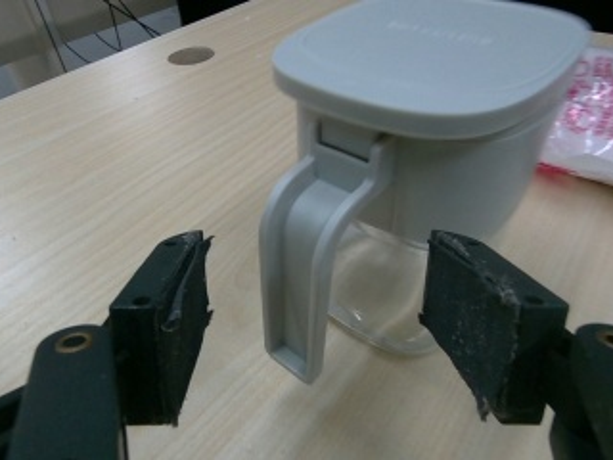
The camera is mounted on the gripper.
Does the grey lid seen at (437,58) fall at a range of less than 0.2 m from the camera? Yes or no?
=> Yes
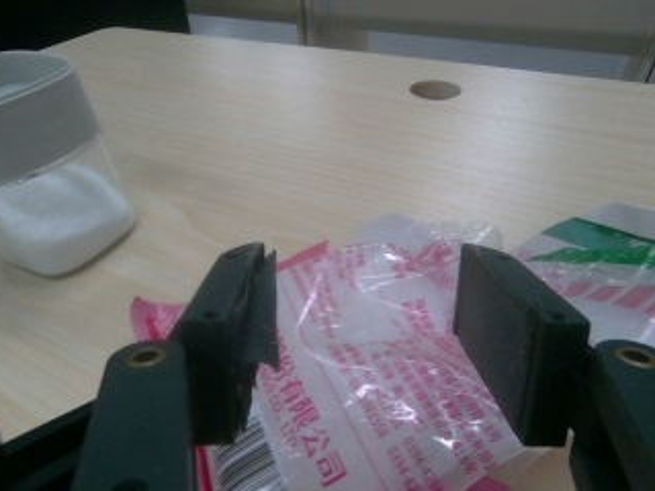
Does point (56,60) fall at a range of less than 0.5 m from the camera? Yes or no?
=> Yes
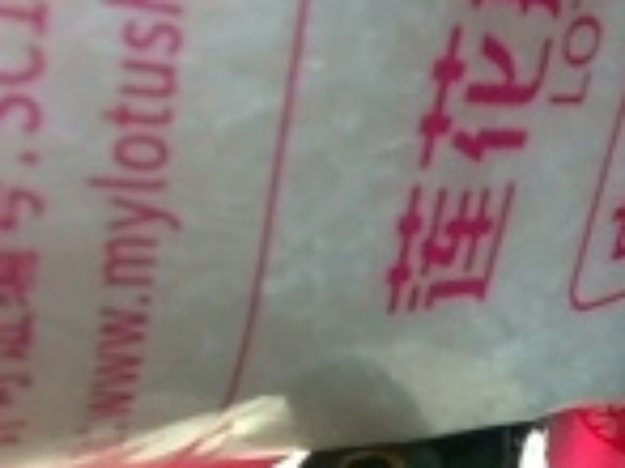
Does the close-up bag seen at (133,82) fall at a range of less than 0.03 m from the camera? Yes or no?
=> No
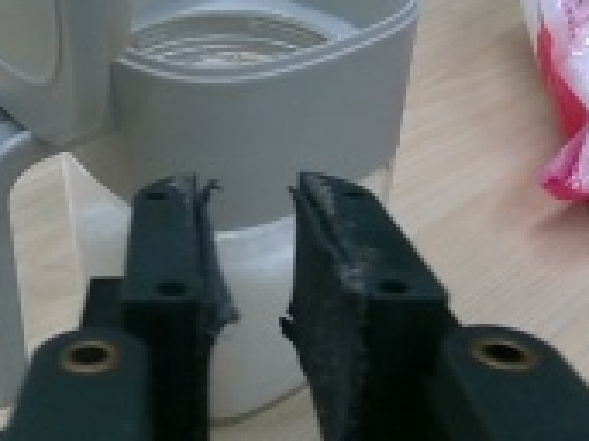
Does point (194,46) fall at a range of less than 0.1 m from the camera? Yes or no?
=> No
